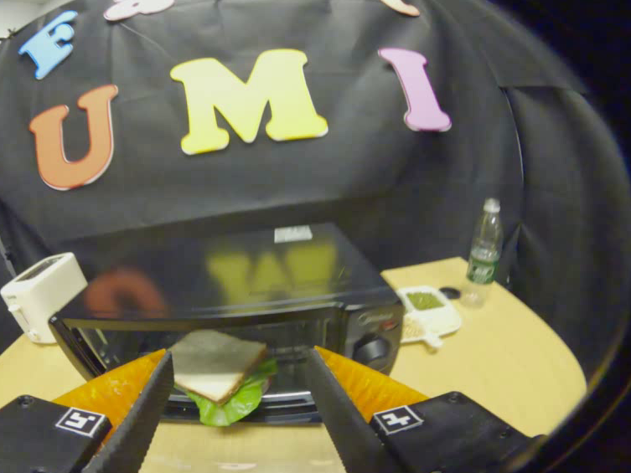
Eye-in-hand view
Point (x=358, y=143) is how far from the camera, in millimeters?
Approx. 636mm
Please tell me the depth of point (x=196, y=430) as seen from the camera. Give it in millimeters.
Approx. 221mm
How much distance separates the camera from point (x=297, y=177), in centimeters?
Approx. 62.7cm
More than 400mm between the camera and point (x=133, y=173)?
Yes
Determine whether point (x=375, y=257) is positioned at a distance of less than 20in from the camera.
No
